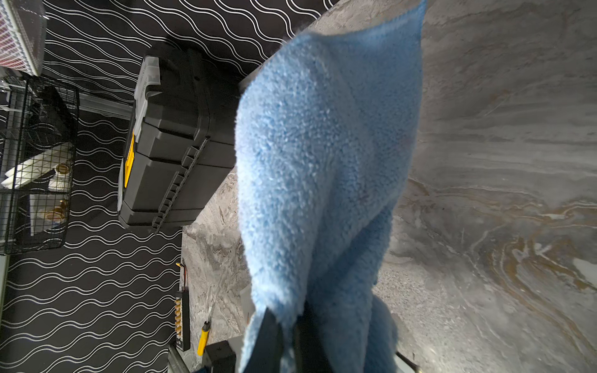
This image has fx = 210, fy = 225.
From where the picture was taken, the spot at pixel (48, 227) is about 47.0cm away.
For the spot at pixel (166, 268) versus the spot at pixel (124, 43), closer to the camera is the spot at pixel (124, 43).
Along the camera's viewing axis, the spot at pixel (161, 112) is 31.9cm out.
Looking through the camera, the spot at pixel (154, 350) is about 69.6cm away.
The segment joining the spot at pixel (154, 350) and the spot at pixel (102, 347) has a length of 14.9cm.
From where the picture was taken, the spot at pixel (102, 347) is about 61.2cm away.
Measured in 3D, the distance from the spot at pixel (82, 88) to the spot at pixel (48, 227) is 36.1cm.
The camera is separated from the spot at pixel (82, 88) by 58.4cm.
